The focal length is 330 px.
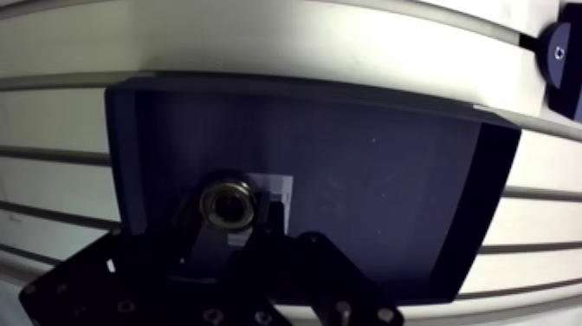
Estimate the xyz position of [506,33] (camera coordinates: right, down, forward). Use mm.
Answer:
(132, -84, 156)

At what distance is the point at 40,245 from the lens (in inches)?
8.50

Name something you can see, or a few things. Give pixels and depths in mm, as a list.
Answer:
- tray (364,139): 172 mm

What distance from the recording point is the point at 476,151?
0.17 m

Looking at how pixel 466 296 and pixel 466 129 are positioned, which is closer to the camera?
pixel 466 129

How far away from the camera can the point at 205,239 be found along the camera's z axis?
198mm

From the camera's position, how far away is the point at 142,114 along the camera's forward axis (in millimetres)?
153

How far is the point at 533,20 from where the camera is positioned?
0.14 m

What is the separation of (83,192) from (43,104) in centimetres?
6.5

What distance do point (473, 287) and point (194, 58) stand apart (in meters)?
0.26

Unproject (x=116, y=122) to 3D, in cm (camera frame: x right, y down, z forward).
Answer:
(-8.2, -2.4, 14.2)

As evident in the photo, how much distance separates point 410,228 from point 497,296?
0.14 meters

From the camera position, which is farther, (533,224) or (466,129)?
(533,224)

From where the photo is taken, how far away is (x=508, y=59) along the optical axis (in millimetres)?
155

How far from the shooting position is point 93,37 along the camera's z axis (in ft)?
0.50

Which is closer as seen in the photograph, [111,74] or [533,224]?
[111,74]

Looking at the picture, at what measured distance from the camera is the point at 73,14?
0.475ft

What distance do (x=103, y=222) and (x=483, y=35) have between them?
10.70 inches
